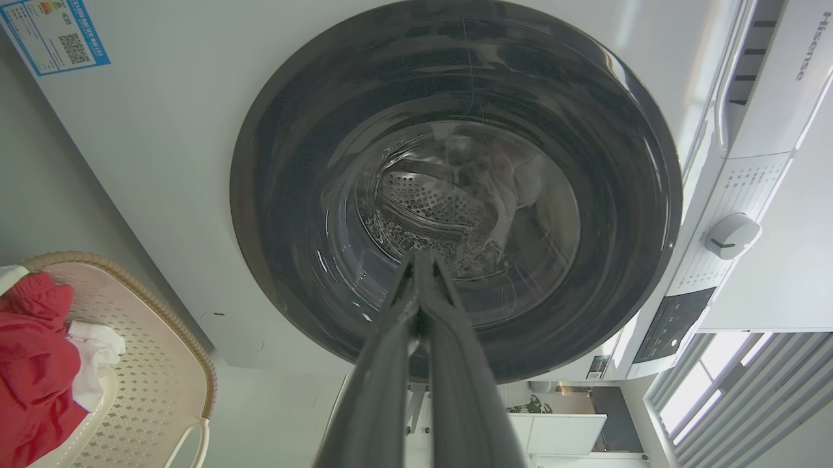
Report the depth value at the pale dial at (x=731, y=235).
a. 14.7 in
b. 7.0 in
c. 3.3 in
a
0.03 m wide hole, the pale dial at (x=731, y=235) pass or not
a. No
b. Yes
a
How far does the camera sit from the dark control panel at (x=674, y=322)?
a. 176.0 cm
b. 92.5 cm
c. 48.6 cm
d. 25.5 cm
c
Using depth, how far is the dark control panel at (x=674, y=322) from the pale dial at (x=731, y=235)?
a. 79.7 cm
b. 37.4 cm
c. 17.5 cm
c
